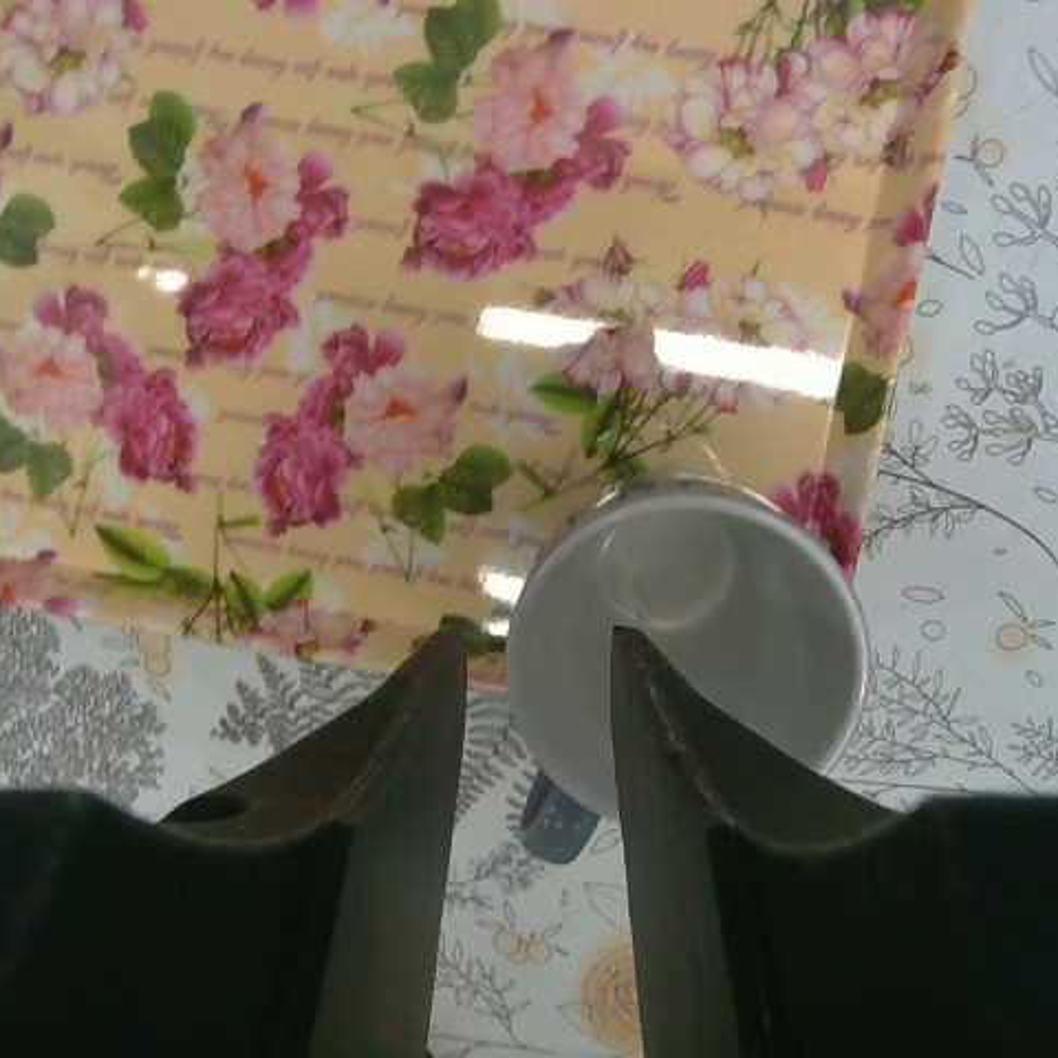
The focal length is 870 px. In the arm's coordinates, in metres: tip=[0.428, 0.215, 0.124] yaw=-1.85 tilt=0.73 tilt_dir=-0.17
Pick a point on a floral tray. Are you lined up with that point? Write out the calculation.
Floral tray: pixel (258, 314)
Going straight down, the gripper lands at: (547, 624)
Error right in the image ≈ -0.091 m
Error up in the image ≈ 0.067 m
Image right, in the arm's axes = (cos(yaw), sin(yaw)) = (cos(-1.85), sin(-1.85)) = (-0.276, -0.961)
Image up, in the arm's axes = (-sin(yaw), cos(yaw)) = (0.961, -0.276)
Move = error right * image right + error up * image up = -0.091 * (-0.276, -0.961) + 0.067 * (0.961, -0.276) = (0.090, 0.069) m
Goal = tip + move = (0.428, 0.215) + (0.090, 0.069) = (0.518, 0.284) m
Distance to move = sqrt(0.090^2 + 0.069^2) = 0.113 m
Lined up (within 0.02 m)? 0.113 >= 0.02, so no
